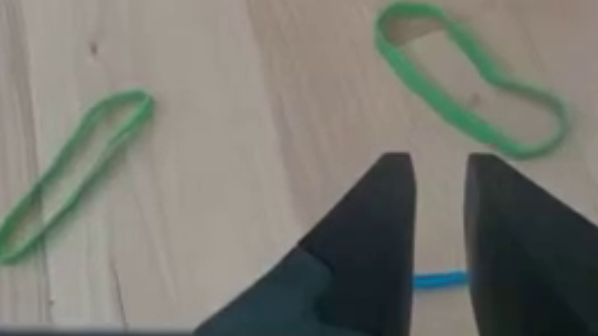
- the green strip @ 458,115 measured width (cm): 2.6
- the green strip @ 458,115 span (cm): 7.6
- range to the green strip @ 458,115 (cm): 24.4
